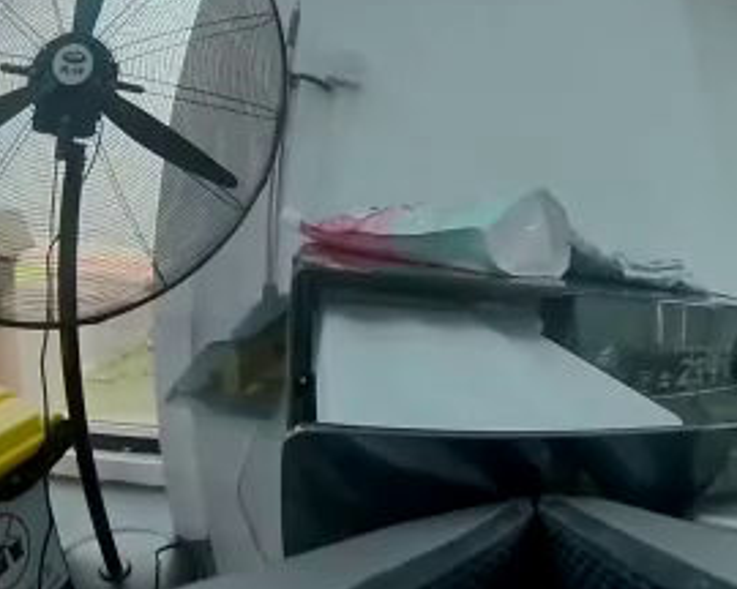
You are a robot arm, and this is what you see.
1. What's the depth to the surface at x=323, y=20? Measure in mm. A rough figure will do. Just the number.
891
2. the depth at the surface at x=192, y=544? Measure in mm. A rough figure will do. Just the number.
1012
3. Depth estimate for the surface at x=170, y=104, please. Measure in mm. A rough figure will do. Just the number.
787
